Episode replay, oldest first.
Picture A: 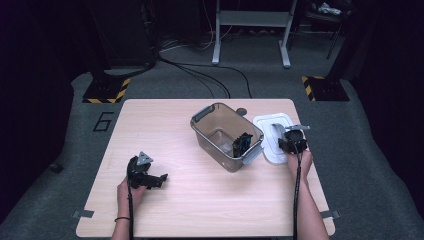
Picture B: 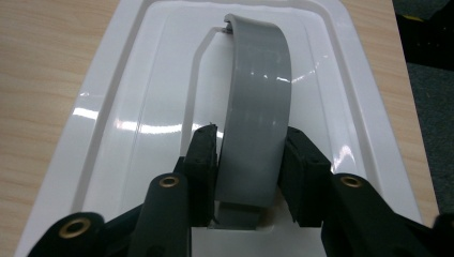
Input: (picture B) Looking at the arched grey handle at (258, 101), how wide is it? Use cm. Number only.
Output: 2.2
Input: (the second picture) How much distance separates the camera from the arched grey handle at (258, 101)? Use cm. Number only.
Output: 8.0
